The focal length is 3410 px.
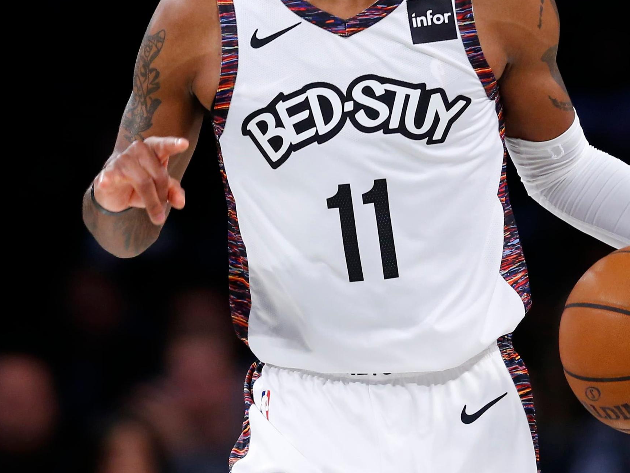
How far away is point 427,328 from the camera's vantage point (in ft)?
25.2

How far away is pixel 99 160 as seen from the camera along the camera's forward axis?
18.9 meters

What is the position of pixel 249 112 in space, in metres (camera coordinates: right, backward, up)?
(-0.15, -7.87, 0.29)

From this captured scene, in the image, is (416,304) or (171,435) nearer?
(416,304)

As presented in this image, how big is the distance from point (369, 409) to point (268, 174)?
60 centimetres

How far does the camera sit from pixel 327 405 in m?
7.77

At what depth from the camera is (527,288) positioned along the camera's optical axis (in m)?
8.43

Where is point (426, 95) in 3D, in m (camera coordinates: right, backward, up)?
(0.25, -7.78, 0.32)

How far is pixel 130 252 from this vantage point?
8.07 m

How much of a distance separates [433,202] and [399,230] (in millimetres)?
112

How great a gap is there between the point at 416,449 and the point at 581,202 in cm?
103

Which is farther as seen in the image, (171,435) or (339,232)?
(171,435)

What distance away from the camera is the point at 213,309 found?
55.9ft

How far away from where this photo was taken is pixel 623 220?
329 inches

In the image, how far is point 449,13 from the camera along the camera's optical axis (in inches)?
311

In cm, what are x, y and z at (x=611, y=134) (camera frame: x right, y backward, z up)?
(158, -1820, 55)

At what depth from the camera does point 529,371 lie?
16294mm

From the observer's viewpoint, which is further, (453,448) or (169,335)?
(169,335)

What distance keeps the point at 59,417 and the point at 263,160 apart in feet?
29.3

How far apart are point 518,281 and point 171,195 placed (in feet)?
3.82

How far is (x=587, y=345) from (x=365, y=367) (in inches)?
20.8
